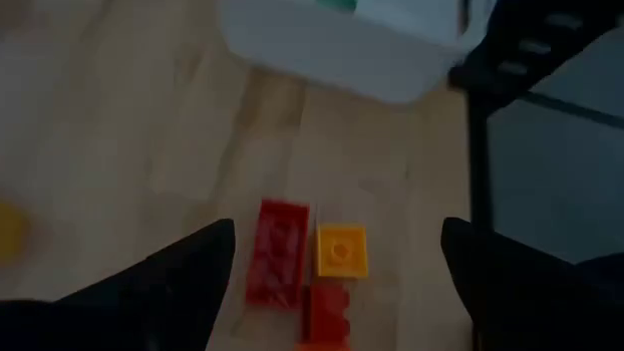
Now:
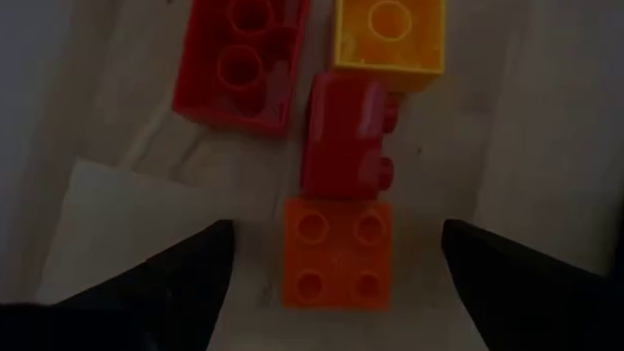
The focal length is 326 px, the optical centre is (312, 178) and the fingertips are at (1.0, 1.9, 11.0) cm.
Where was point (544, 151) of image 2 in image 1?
[424, 306]
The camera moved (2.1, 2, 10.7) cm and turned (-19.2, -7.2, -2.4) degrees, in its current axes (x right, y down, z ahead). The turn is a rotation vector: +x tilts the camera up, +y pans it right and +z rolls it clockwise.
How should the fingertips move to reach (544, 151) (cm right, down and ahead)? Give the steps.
Same point in image 1: (424, 306)
Lens distortion: small
Corrected for the turn = (424, 306) rotated by (19.2, 7.2, 2.4) degrees = (459, 199)
Shift in x = 459 - 544 = -85 px
Pixels from centre = 459 - 312 = 147 px
Depth = (focal length × move right - pixels from centre × move ahead) / shift = (326 × 2.1 - 147 × 10.7) / (-85) = (684.6 - 1572.9) / (-85) = -888.3 / (-85) = 10.5 cm
Right of the camera = (x - centre x) × depth / focal length = (544 - 312) × 10.5 / 326 = 7.5 cm
Down from the camera = (y - centre y) × depth / focal length = (151 - 178) × 10.5 / 326 = -0.9 cm
From the fingertips = (right, down, depth) - fingertips = (7.5, -0.9, 10.5) - (1.0, 1.9, 11.0) = (6.5, -2.8, -0.5) cm
Is that point where the fingertips would close? no
